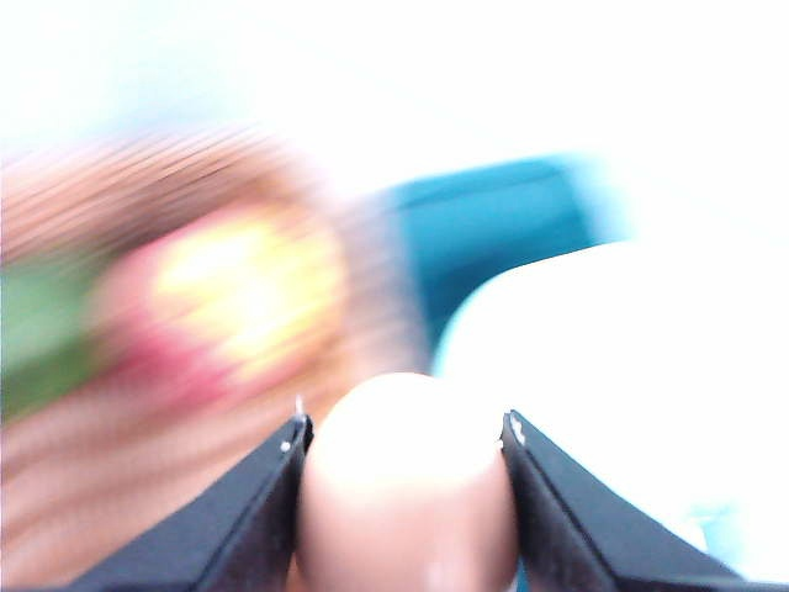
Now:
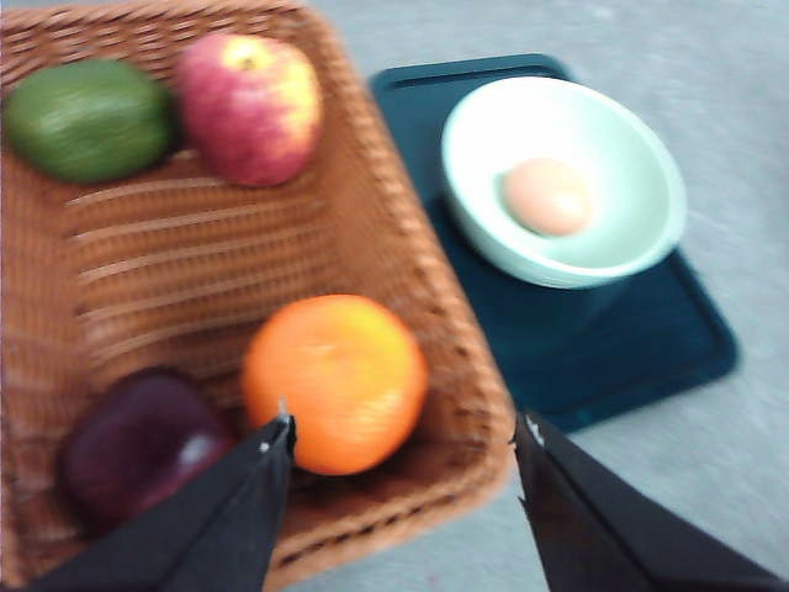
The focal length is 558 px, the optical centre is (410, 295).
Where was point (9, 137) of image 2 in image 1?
out of view
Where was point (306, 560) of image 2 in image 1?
out of view
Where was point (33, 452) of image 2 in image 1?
out of view
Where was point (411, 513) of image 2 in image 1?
out of view
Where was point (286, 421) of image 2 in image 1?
on the gripper
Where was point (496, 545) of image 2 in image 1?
out of view
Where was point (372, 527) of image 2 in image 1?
out of view
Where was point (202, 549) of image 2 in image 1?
on the gripper
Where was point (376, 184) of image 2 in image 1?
hidden
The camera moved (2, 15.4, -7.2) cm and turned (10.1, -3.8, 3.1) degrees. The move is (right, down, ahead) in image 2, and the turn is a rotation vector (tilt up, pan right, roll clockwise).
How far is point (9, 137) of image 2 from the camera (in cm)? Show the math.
In image 1: out of view, so can't triangulate
Depth ≈ 26.6 cm
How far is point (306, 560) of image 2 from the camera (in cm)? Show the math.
In image 1: out of view, so can't triangulate
Depth ≈ 19.7 cm
